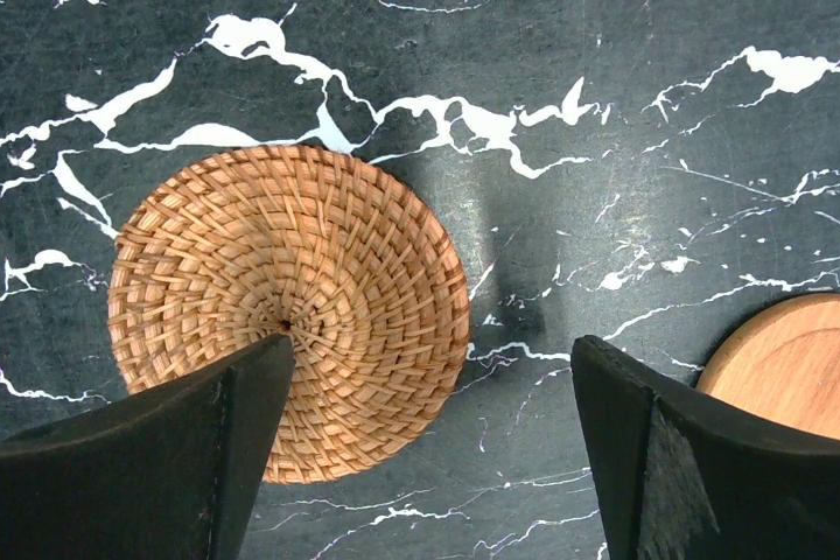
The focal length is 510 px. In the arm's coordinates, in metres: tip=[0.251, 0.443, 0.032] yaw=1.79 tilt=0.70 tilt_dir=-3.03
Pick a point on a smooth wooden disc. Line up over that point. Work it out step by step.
Smooth wooden disc: pixel (817, 369)
Going straight down, the gripper lands at: (427, 338)
Gap right in the image: about 0.136 m
Gap up in the image: about -0.016 m
Image right, in the arm's axes = (cos(yaw), sin(yaw)) = (cos(1.79), sin(1.79)) = (-0.217, 0.976)
Image up, in the arm's axes = (-sin(yaw), cos(yaw)) = (-0.976, -0.217)
Move = gap right * image right + gap up * image up = 0.136 * (-0.217, 0.976) + (-0.016) * (-0.976, -0.217) = (-0.014, 0.136) m
New position = tip + move = (0.251, 0.443) + (-0.014, 0.136) = (0.237, 0.579) m
Distance to move = sqrt((-0.014)^2 + 0.136^2) = 0.137 m
Lined up already (within 0.02 m)? 0.137 >= 0.02, so no
